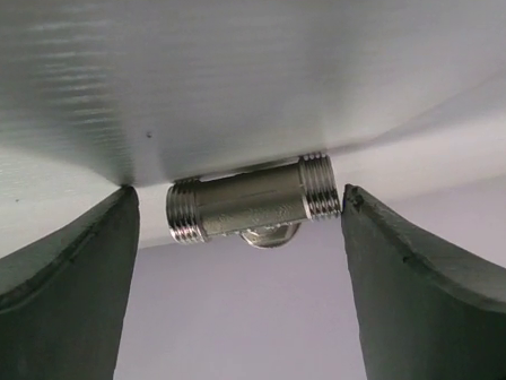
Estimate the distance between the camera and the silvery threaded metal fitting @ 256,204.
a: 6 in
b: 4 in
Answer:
a
